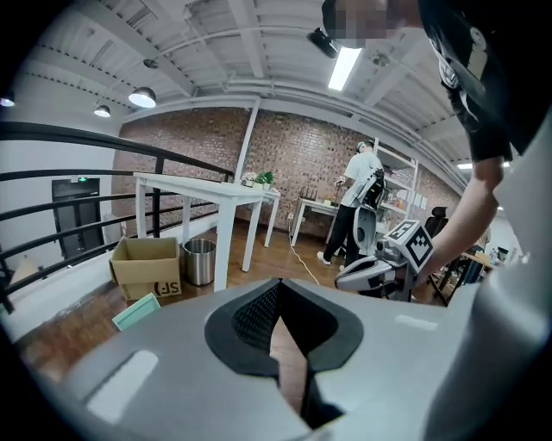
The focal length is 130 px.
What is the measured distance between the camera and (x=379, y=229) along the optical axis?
175.1 centimetres

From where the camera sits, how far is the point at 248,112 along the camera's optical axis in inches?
84.07

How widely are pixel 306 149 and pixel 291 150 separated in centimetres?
28.9

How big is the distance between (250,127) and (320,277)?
261.6cm

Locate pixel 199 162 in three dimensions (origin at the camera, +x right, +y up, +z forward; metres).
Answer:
(-0.957, 0.685, 1.389)

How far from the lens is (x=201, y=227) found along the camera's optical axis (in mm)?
1675

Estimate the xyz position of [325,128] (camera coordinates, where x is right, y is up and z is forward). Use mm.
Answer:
(909, 1702, 2111)

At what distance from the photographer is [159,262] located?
1.856ft

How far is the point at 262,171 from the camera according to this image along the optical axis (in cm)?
234.9

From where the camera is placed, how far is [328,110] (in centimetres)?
201.1

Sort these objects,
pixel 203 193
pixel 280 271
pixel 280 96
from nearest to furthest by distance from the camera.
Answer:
pixel 203 193, pixel 280 271, pixel 280 96

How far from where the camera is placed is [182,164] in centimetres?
240.3

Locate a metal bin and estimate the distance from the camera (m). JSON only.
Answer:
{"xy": [200, 260], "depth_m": 0.777}

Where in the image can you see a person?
(354, 203)

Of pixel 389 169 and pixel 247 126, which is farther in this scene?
pixel 247 126

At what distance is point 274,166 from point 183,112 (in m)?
2.705

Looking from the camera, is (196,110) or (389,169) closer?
(389,169)

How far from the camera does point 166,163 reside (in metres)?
2.419

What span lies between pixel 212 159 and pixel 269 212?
157.7cm
